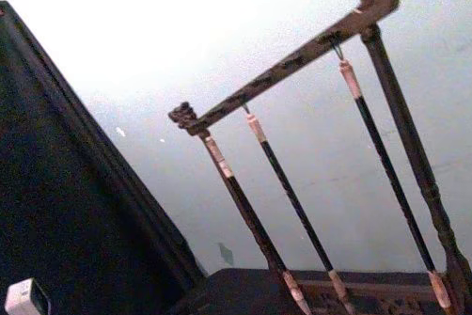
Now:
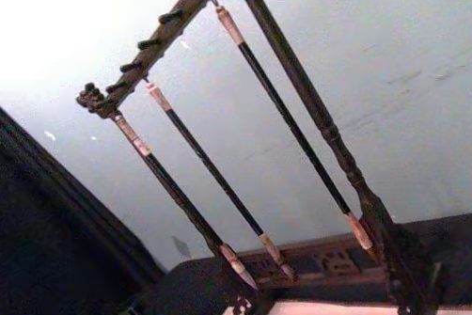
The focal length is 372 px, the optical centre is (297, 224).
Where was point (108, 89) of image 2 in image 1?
[207, 114]
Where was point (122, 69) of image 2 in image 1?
[227, 99]
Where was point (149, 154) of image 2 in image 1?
[232, 176]
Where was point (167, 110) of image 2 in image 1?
[262, 142]
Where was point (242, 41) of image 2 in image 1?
[359, 95]
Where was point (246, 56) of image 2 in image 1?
[361, 109]
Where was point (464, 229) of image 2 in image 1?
out of view
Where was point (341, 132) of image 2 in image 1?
hidden
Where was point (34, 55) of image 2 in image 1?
[123, 60]
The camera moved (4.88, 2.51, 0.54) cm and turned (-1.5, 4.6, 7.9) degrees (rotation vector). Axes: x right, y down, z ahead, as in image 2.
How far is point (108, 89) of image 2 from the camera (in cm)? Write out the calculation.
Same point in image 1: (207, 114)
Lens distortion: small
With the camera's turn undone = (207, 114) rotated by (1.5, -4.6, -7.9) degrees = (158, 116)
Shift in x = 158 - 108 = 50 px
Pixels from centre = 158 - 297 = -139 px
Depth = (focal length * move right - pixels from centre * move ahead) / shift = (372 * 4.88 - (-139) * 0.54) / 50 = (1815.36 - (-75.06)) / 50 = 1890.42 / 50 = 37.8 cm
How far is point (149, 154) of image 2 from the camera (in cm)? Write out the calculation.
Same point in image 1: (232, 176)
Lens distortion: small
With the camera's turn undone = (232, 176) rotated by (1.5, -4.6, -7.9) degrees = (194, 177)
Shift in x = 194 - 149 = 45 px
Pixels from centre = 194 - 297 = -103 px
Depth = (focal length * move right - pixels from centre * move ahead) / shift = (372 * 4.88 - (-103) * 0.54) / 45 = (1815.36 - (-55.62)) / 45 = 1870.98 / 45 = 41.6 cm
